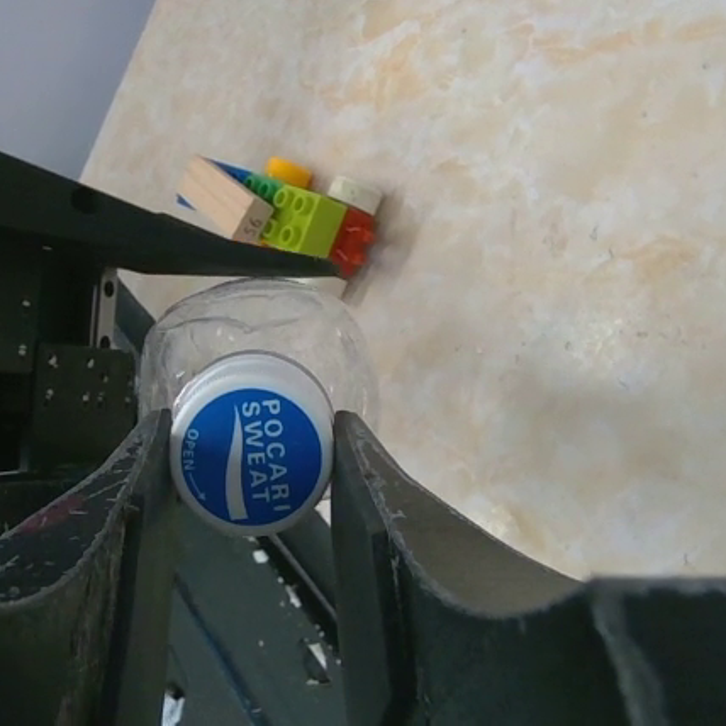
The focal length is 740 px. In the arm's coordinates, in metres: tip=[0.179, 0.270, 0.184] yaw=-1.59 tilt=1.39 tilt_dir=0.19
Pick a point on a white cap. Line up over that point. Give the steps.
White cap: pixel (250, 446)
Spot straight below the gripper: (632, 521)
Error right in the image ≈ 0.012 m, ignoring height (the point only appears left of the landing spot because of the viewpoint)
Error up in the image ≈ -0.010 m, ignoring height (the point only appears above the landing spot because of the viewpoint)
Image right, in the arm's axes = (cos(yaw), sin(yaw)) = (cos(-1.59), sin(-1.59)) = (-0.019, -1.000)
Image up, in the arm's axes = (-sin(yaw), cos(yaw)) = (1.000, -0.019)
Move = error right * image right + error up * image up = 0.012 * (-0.019, -1.000) + (-0.010) * (1.000, -0.019) = (-0.010, -0.012) m
New position = tip + move = (0.179, 0.270) + (-0.010, -0.012) = (0.169, 0.258) m
Distance to move = sqrt((-0.010)^2 + (-0.012)^2) = 0.016 m
Lined up before the move (within 0.02 m)? 0.016 < 0.02, so yes
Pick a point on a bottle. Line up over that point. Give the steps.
Bottle: pixel (255, 365)
Spot straight below the gripper: (632, 521)
Error right in the image ≈ 0.013 m, ignoring height (the point only appears left of the landing spot because of the viewpoint)
Error up in the image ≈ 0.005 m
Image right, in the arm's axes = (cos(yaw), sin(yaw)) = (cos(-1.59), sin(-1.59)) = (-0.019, -1.000)
Image up, in the arm's axes = (-sin(yaw), cos(yaw)) = (1.000, -0.019)
Move = error right * image right + error up * image up = 0.013 * (-0.019, -1.000) + 0.005 * (1.000, -0.019) = (0.005, -0.013) m
New position = tip + move = (0.179, 0.270) + (0.005, -0.013) = (0.184, 0.257) m
Distance to move = sqrt(0.005^2 + (-0.013)^2) = 0.014 m
Lined up before the move (within 0.02 m)? 0.014 < 0.02, so yes
